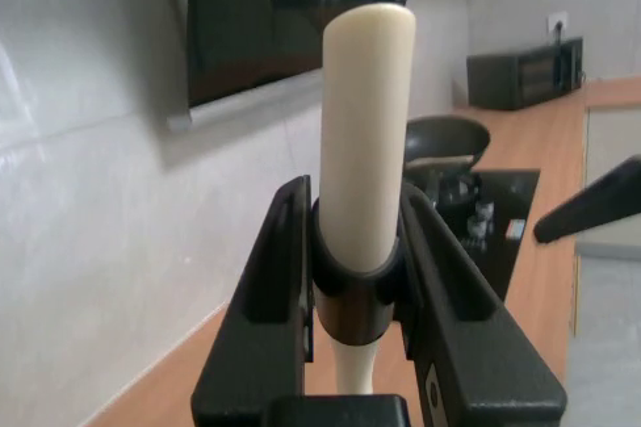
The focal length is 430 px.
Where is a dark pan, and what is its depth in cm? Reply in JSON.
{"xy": [444, 138], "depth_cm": 114.0}
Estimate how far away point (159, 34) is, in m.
0.641
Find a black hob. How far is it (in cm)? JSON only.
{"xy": [497, 222], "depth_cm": 91.0}
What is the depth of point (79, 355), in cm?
57.0
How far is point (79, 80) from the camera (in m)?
0.545
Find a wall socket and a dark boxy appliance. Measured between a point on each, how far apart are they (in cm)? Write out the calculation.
Wall socket: pixel (556, 19), depth ~ 161.8 cm
Dark boxy appliance: pixel (526, 74), depth ~ 149.7 cm
Offset across the image ~ 31.5 cm
Depth offset = 161.8 - 149.7 = 12.1 cm
Total distance = sqrt(offset across the image**2 + depth offset**2) = sqrt(31.5**2 + 12.1**2) = 33.7 cm
